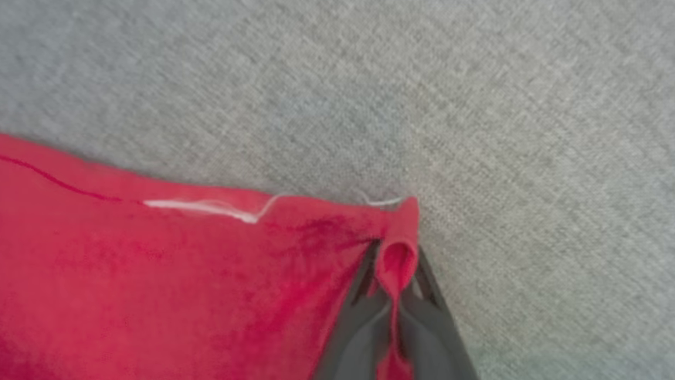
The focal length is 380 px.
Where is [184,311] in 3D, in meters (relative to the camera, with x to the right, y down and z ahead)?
(-0.038, 0.031, 0.099)

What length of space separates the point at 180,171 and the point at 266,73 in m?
0.033

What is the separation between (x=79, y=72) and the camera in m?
0.103

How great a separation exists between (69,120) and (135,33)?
0.093 feet

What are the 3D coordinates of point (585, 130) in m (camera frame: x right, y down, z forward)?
(0.063, -0.015, 0.091)

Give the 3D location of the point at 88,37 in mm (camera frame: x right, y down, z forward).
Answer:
(-62, -38, 102)

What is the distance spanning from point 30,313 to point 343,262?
0.271 ft

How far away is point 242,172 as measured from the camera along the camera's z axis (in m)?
0.100

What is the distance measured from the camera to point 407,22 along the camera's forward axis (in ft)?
0.305

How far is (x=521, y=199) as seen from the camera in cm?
9.3

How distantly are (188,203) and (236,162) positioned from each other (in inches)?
0.61

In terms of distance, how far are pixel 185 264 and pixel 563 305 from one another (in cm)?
9.9

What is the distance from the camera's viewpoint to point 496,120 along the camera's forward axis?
9.3 cm

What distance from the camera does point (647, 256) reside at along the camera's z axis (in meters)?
0.091

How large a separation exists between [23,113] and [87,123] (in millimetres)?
18

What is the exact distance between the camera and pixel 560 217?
9.3 cm

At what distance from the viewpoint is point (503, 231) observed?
0.309 ft

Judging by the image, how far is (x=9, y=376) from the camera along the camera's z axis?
0.342ft
